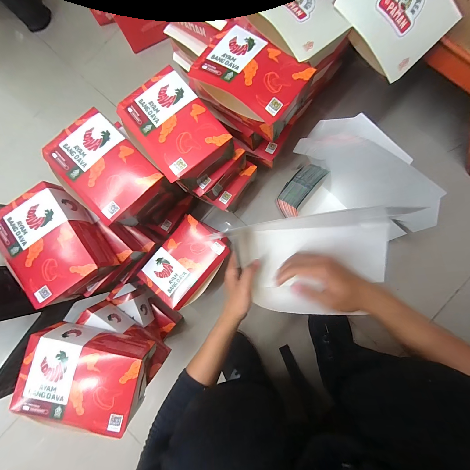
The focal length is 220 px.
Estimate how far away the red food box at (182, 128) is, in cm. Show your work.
Opposite edges: (141, 85), (214, 171)
True size: about 19.7 cm
Size in the image = sqrt((214 - 141)^2 + (171 - 85)^2) = 113 px
Depth = focal length * true size / size in the image = 220 * 19.7 / 113 = 38.4 cm
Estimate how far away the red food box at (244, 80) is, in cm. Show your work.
Opposite edges: (206, 47), (296, 110)
True size: about 18.2 cm
Size in the image = sqrt((296 - 206)^2 + (110 - 47)^2) = 110 px
Depth = focal length * true size / size in the image = 220 * 18.2 / 110 = 36.4 cm
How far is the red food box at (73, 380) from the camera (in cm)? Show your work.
Opposite edges: (21, 363), (144, 393)
True size: about 20.2 cm
Size in the image = sqrt((144 - 21)^2 + (393 - 363)^2) = 127 px
Depth = focal length * true size / size in the image = 220 * 20.2 / 127 = 35.0 cm
